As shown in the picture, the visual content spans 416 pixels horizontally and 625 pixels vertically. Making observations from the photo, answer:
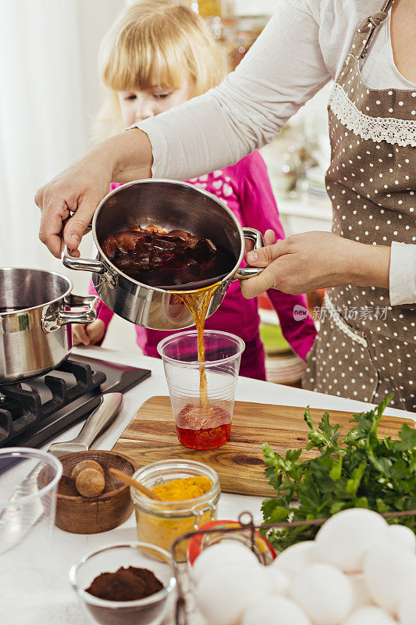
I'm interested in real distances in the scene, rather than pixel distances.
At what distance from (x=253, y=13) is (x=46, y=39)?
0.99m

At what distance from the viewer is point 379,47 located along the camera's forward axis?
1215 mm

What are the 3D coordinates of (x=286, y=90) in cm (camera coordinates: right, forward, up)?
(17, 140, 48)

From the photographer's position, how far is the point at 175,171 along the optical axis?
1.35m

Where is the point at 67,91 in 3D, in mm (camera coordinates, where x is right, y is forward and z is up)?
(-584, 2701, 916)

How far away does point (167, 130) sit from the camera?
4.31 ft

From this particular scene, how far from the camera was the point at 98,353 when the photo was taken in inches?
58.8

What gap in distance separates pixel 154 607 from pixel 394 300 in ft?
2.34

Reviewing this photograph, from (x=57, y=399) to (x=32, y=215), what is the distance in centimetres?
161

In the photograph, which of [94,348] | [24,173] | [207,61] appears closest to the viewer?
[94,348]

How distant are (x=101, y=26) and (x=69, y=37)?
0.26m

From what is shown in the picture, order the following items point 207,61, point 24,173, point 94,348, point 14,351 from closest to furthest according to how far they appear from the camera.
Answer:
1. point 14,351
2. point 94,348
3. point 207,61
4. point 24,173

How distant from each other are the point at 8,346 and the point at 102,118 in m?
1.22

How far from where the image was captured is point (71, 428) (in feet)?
3.71

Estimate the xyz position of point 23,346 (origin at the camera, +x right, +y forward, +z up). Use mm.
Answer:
(-295, 1040, -54)

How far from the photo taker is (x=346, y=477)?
2.48 ft

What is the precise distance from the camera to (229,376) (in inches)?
41.4

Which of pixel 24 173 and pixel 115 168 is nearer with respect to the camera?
pixel 115 168

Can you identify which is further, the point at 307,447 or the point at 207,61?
the point at 207,61

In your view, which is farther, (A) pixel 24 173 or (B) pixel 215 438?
(A) pixel 24 173

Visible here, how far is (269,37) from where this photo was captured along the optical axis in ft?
4.45

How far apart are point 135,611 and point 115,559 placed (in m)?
0.08

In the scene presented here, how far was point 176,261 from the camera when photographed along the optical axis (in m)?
1.00
